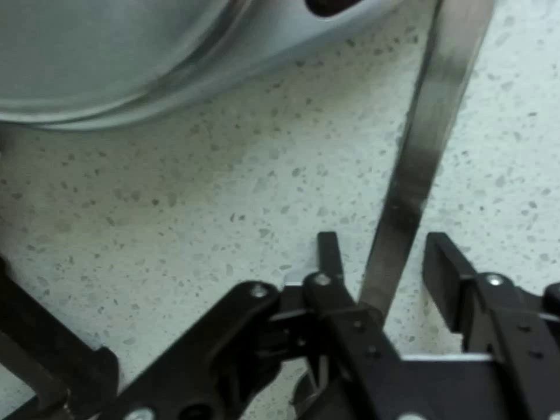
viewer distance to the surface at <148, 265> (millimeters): 176
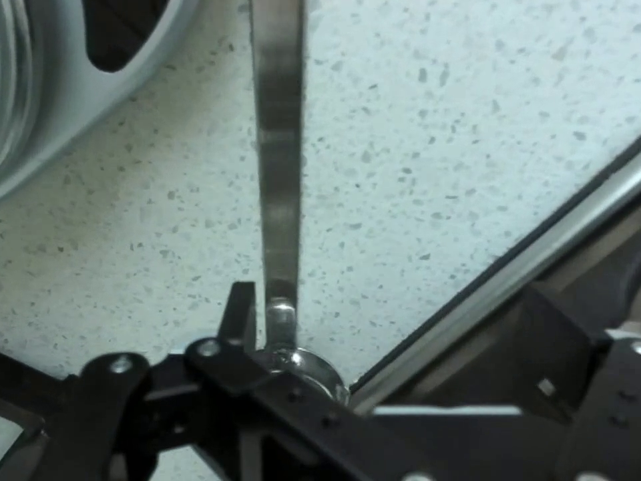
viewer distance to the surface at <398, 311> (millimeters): 223
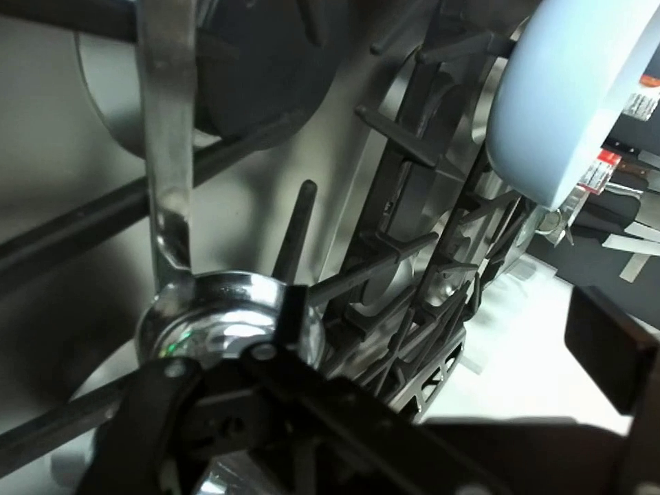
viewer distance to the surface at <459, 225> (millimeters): 552
